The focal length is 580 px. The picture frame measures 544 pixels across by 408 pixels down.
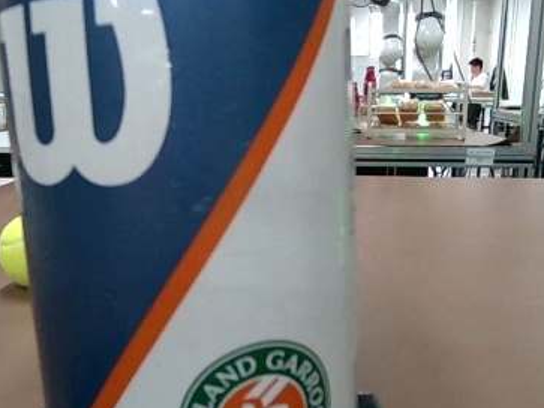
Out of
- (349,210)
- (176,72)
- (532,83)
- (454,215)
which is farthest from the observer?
(532,83)

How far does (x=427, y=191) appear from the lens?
986 mm

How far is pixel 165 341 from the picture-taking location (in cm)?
10.2

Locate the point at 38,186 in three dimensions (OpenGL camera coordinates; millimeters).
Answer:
(-43, 3, -104)

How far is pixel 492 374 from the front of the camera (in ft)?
1.198

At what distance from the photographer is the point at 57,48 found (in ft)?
0.314

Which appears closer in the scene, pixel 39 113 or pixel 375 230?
pixel 39 113

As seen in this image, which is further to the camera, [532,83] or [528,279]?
[532,83]

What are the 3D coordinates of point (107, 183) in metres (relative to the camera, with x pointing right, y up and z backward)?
(-0.028, 0.003, -0.098)

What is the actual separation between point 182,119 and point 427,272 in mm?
501

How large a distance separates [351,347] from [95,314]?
53 mm

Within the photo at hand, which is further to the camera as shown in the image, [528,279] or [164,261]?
[528,279]

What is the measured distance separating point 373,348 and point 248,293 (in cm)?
31.7

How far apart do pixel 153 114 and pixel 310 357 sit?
54 mm

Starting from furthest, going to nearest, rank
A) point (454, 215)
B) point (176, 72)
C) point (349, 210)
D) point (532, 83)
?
1. point (532, 83)
2. point (454, 215)
3. point (349, 210)
4. point (176, 72)

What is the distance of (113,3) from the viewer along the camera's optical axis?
9.2 cm

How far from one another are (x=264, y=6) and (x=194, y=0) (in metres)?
0.012

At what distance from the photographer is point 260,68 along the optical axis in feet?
0.320

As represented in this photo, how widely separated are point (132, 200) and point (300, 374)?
1.80 inches

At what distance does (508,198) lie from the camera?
36.37 inches

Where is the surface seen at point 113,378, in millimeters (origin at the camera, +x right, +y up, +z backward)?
(-29, -32, -105)

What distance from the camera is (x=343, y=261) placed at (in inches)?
4.56

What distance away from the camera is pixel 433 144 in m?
1.797
